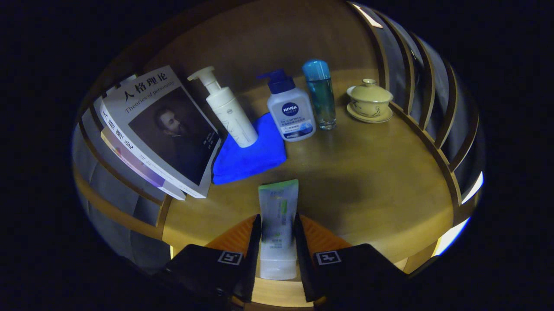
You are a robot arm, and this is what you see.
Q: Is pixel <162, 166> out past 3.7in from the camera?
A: yes
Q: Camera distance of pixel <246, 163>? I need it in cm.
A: around 22.0cm
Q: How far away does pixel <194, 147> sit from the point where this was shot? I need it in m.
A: around 0.219m
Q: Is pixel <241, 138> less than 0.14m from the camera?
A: no
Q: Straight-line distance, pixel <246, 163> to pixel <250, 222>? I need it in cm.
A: around 11.9cm
